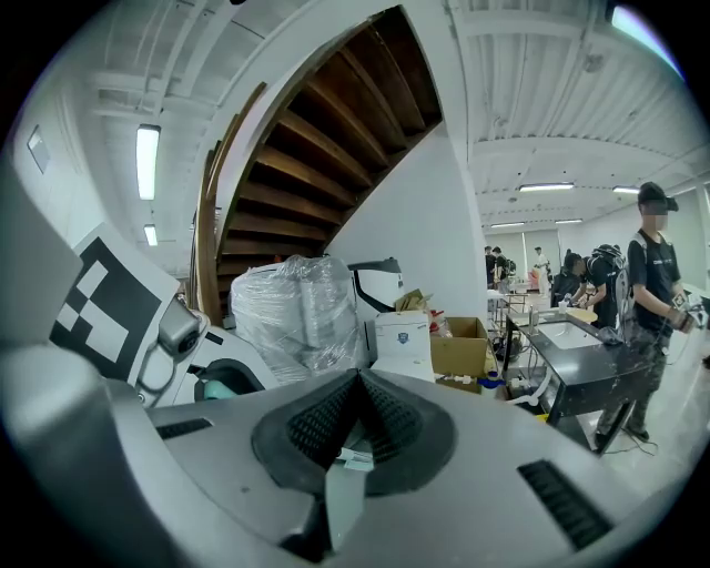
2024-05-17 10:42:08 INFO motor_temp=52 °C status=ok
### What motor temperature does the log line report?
52 °C

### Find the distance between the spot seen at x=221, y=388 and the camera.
11 cm

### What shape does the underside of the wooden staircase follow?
It follows a curve, sweeping upward in an arc.

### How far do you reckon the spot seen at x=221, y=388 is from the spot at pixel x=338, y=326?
80 cm

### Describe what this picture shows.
A fisheye view over a grey gripper shows a white room with a curved wooden staircase, a plastic-wrapped object, a cardboard box, and several people near tables on the right.

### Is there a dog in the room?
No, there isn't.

